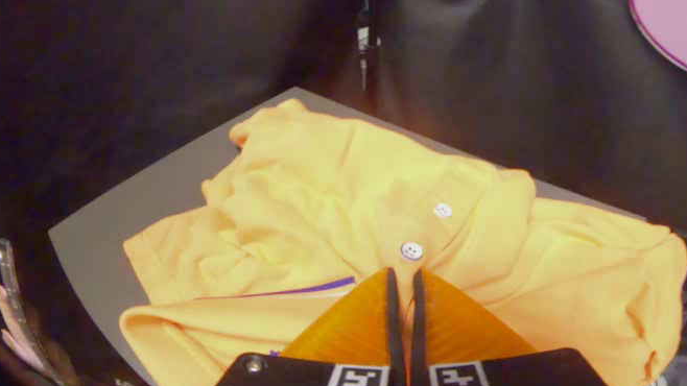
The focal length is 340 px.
Q: Distance of point (x=374, y=15) relative to point (x=287, y=73), in centimeters?
A: 16.2
Q: What depth would a depth sensor at the camera report for point (x=211, y=80), in centimeters?
A: 34.8
Q: which is deeper point (x=592, y=3) or point (x=668, y=23)
A: point (x=592, y=3)
Q: Distance between point (x=211, y=80) and point (x=668, y=23) please
Report lengths in centimeters.
A: 53.0
Q: How far away does point (x=374, y=15) sit from the point where this was shot, in centimeters?
A: 41.8
Q: distance from camera to point (x=131, y=41), in centimeters?
A: 26.0
